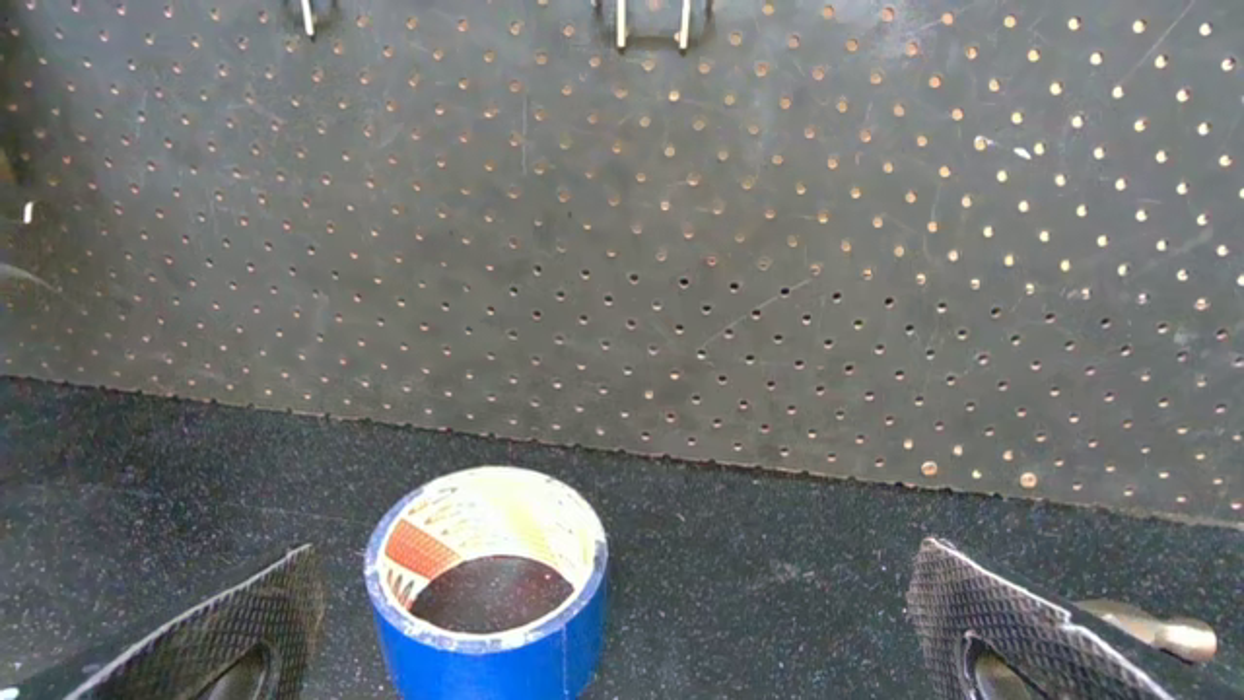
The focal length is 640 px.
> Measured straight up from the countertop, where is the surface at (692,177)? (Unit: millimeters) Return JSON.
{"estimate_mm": 160}
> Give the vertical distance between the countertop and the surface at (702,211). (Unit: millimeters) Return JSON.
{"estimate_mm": 144}
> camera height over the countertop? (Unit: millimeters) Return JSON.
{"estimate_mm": 231}
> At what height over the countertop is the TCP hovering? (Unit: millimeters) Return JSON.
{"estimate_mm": 157}
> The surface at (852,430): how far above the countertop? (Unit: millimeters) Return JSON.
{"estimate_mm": 33}
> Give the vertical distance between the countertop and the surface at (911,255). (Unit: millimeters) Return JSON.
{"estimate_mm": 131}
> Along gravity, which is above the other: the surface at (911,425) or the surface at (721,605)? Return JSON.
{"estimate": "surface at (911,425)"}
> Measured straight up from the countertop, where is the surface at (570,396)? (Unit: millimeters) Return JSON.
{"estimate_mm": 35}
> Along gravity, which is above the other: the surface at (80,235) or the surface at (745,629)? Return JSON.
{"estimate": "surface at (80,235)"}
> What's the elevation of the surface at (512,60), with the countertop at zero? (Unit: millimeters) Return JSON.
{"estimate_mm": 209}
